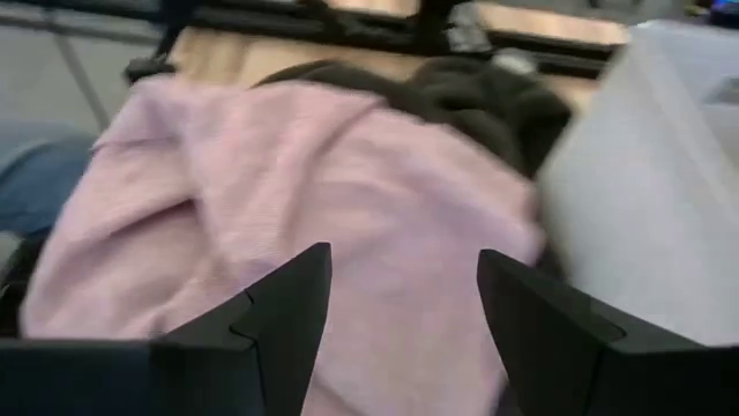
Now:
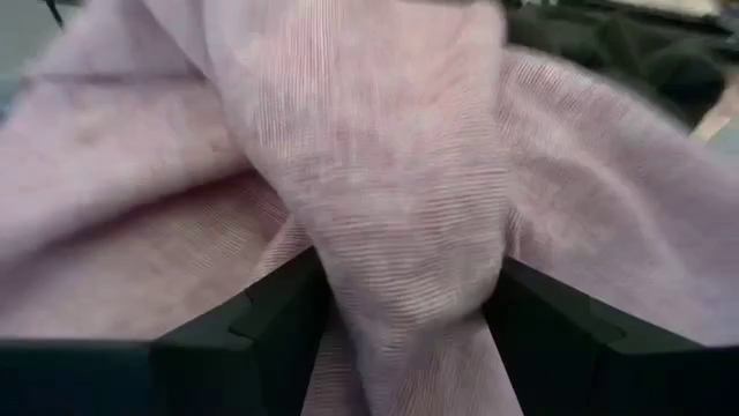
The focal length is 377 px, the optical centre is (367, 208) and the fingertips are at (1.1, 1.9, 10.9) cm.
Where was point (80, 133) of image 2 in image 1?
[127, 177]
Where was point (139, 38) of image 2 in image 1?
[153, 122]
